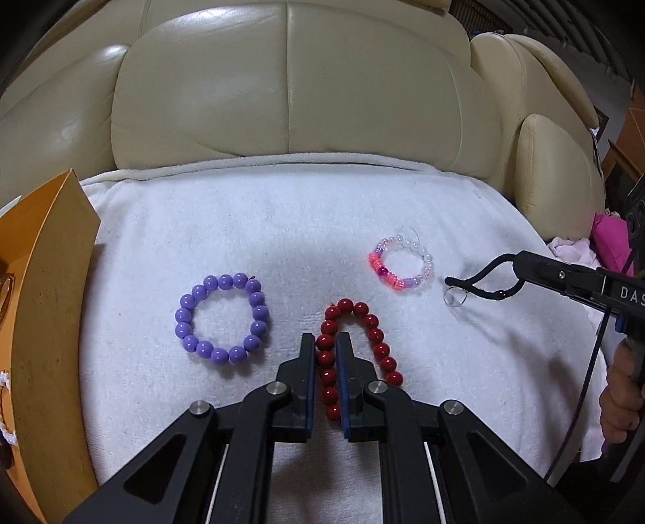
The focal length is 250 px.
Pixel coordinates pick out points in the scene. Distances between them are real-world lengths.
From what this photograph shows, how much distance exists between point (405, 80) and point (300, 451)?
40.0 centimetres

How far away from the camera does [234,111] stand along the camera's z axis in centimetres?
21.4

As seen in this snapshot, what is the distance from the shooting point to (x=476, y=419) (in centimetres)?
5.8

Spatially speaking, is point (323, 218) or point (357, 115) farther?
point (357, 115)

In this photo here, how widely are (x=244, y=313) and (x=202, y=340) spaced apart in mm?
30

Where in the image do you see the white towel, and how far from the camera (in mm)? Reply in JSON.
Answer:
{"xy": [323, 226], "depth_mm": 193}

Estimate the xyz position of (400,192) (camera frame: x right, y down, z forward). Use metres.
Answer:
(0.086, -0.091, 0.251)

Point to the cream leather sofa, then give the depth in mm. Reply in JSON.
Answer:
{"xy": [282, 81], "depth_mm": 208}

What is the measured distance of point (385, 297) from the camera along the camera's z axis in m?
0.160

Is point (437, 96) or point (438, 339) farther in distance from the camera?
point (437, 96)

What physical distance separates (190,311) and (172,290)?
22mm

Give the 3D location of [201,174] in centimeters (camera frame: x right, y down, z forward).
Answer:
(-12.8, -10.9, 22.6)

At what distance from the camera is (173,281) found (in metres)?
0.142

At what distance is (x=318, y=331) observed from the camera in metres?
0.138

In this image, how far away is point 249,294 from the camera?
14.3 centimetres

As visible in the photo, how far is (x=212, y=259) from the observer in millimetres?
158

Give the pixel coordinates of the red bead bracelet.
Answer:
[375, 335]

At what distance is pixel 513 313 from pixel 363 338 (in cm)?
15.7

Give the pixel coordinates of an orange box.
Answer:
[44, 306]

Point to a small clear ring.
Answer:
(454, 297)

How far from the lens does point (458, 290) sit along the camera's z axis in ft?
0.587

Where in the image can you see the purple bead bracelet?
(223, 319)

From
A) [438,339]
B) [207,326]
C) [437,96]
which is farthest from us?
[437,96]
